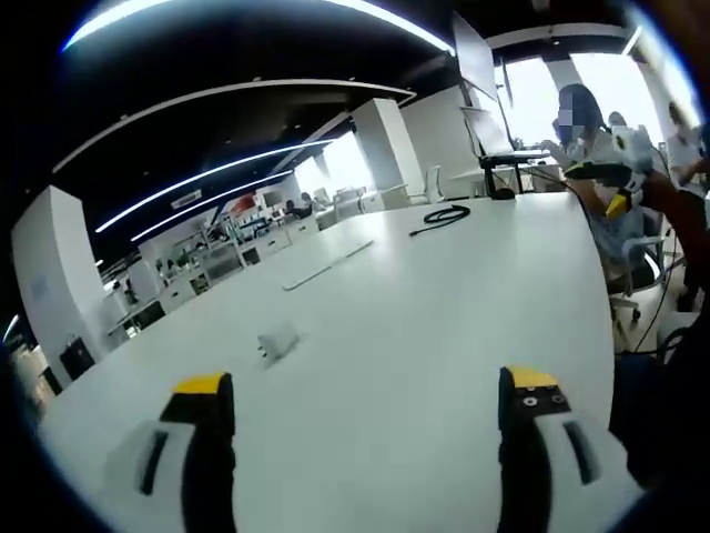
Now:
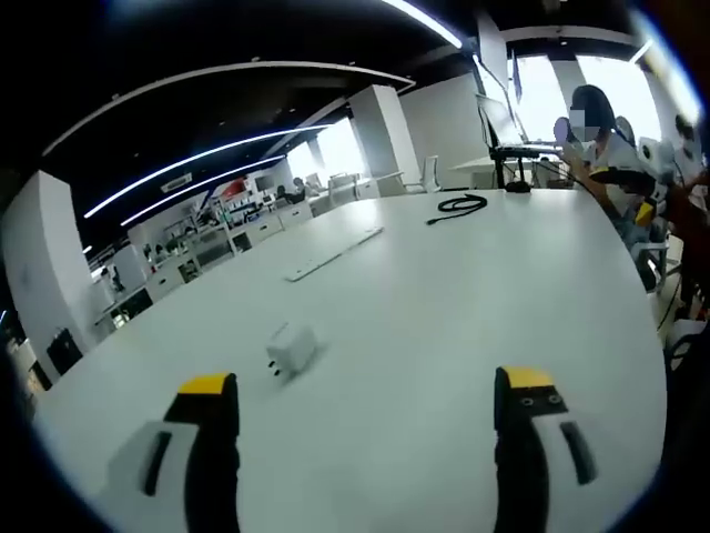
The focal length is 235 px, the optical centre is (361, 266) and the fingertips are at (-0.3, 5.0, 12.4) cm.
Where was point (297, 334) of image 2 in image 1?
[280, 326]
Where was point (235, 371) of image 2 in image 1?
[230, 371]
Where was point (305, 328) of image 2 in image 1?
[288, 321]
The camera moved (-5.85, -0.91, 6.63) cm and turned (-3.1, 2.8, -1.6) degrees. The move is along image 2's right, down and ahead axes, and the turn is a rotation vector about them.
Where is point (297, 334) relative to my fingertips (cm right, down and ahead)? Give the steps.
Match in image 1: (280, 326)
Lens distortion: too large to triangulate
Depth ~ 22.6 cm
Right of the camera ~ -6.5 cm
Down from the camera ~ 7.0 cm
From the fingertips = (right, down, depth) - fingertips = (-6.5, 7.0, 22.6) - (-0.3, 5.0, 12.4) = (-6.2, 2.0, 10.2) cm
Would closing now pinch that exact spot? no
